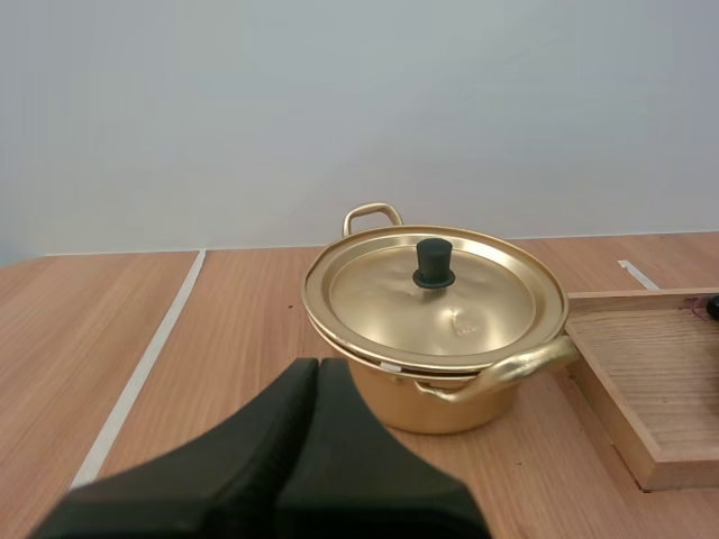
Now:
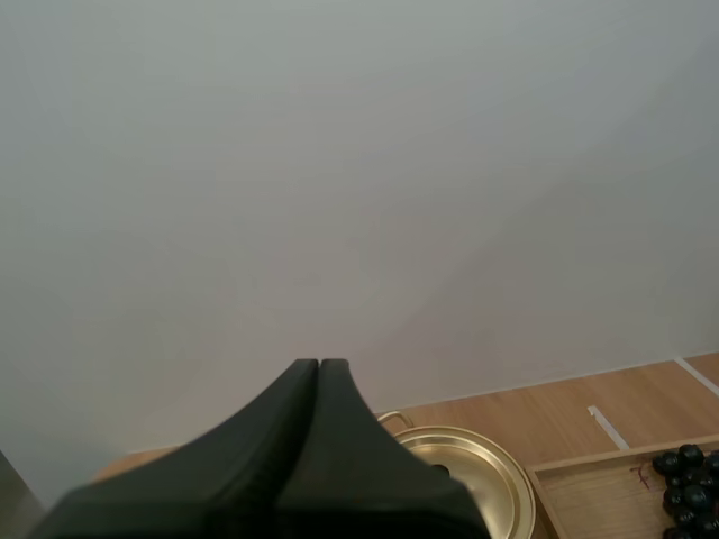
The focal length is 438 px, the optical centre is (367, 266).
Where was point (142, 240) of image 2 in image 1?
out of view
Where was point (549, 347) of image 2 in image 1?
[593, 167]
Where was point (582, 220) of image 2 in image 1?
out of view
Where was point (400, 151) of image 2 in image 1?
out of view
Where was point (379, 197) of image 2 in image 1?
out of view
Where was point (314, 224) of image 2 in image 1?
out of view
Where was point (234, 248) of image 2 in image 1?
out of view
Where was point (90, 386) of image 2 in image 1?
out of view
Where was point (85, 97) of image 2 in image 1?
out of view
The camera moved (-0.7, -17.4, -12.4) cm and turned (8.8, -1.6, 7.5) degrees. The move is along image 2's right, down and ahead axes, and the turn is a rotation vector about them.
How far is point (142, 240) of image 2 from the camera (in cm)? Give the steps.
Same point in image 1: out of view, so can't triangulate
Estimated depth ≈ 49.6 cm
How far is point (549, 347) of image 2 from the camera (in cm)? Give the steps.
Same point in image 1: (593, 167)
Lens distortion: small
With the camera's turn undone = (593, 167) rotated by (-8.8, 1.6, -7.5) degrees = (592, 206)
Shift in y = 206 − 347 = -141 px
Pixels from centre = 206 − 266 = -60 px
Depth = (focal length × move down − pixels from centre × move ahead) ÷ shift = (438 × (-17.4) − (-60) × (-12.4)) ÷ (-141) = (-7621.2 − 744) ÷ (-141) = -8365.2 ÷ (-141) = 59.3 cm
